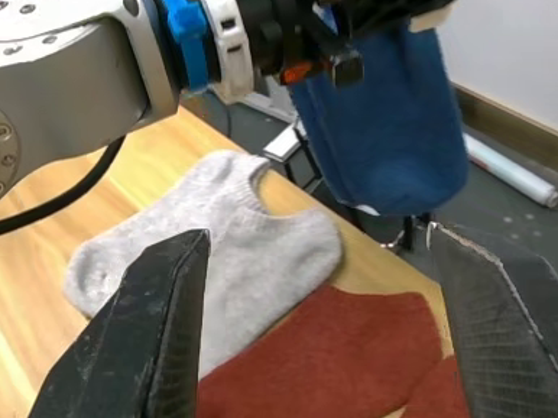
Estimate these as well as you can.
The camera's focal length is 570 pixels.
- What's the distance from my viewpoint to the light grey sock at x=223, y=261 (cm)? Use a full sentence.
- The distance between the lens and the light grey sock at x=223, y=261 is 41.9 cm.
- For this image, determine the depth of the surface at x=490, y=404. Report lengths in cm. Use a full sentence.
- From where the picture was taken, the surface at x=490, y=404 is about 7.9 cm away.
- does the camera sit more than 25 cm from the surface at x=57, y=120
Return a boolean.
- false
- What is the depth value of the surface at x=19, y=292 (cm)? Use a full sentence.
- The z-distance from the camera to the surface at x=19, y=292 is 43.3 cm.
